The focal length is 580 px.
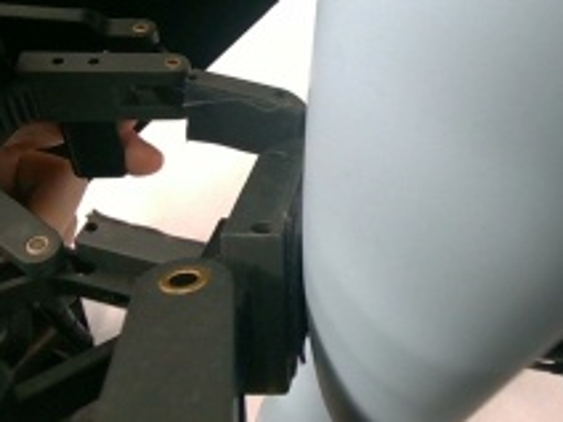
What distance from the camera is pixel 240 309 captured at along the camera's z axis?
2.93 inches

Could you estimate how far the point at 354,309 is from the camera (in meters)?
0.073

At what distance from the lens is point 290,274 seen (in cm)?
8.6

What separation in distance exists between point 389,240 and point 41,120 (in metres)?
0.164

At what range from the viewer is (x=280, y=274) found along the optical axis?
83 millimetres

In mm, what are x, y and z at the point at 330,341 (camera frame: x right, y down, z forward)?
(7, 18, 83)

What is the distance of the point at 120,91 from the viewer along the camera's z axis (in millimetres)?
187

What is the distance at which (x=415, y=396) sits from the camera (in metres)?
0.077

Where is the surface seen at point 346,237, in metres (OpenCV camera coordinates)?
(0.008, 0.003, 0.068)

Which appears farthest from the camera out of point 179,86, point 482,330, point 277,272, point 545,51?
point 179,86

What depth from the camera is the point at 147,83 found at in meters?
0.185

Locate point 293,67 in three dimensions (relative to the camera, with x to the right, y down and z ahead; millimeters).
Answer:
(9, -98, 391)

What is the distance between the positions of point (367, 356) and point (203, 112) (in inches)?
5.00

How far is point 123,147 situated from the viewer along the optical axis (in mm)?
217

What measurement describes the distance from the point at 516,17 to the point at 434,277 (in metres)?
0.029

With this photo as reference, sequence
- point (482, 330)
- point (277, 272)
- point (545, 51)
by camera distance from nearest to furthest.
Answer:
point (545, 51) → point (482, 330) → point (277, 272)

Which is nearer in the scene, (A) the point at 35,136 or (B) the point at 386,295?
(B) the point at 386,295

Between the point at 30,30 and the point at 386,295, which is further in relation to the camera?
the point at 30,30

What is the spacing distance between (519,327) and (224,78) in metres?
0.144

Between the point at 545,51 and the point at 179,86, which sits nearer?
the point at 545,51

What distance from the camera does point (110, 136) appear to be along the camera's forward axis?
0.211m

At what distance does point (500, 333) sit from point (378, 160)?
2.3cm

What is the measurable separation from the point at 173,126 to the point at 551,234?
418 mm
